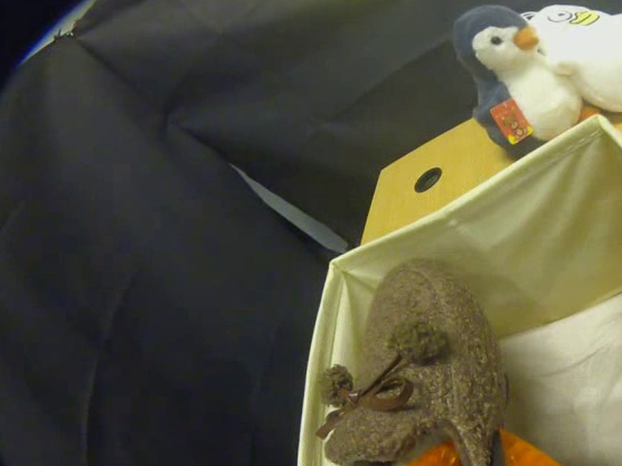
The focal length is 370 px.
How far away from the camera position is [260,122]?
85.3 cm

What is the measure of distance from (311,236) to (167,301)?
45.7 cm

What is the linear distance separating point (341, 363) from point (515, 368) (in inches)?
7.01

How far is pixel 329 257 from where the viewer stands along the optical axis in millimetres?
1021

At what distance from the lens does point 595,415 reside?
17.3 cm

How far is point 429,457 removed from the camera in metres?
0.100

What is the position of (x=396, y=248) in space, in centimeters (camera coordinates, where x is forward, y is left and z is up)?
(20.6, -4.9, -1.0)

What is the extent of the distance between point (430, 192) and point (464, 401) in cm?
48.6

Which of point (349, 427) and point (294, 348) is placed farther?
point (294, 348)

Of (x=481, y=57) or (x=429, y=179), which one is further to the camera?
(x=429, y=179)

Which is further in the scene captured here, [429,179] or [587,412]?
[429,179]

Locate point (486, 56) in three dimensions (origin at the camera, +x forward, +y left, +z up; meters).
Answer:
(0.317, -0.152, 0.222)

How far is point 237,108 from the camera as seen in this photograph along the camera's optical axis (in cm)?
84.1

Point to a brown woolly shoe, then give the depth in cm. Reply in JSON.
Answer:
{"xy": [427, 359], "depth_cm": 12.8}

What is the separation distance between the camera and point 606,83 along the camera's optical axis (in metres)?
0.281

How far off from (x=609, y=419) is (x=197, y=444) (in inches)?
29.71

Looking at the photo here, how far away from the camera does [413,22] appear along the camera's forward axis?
0.596 m

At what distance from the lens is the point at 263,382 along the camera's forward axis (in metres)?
0.781
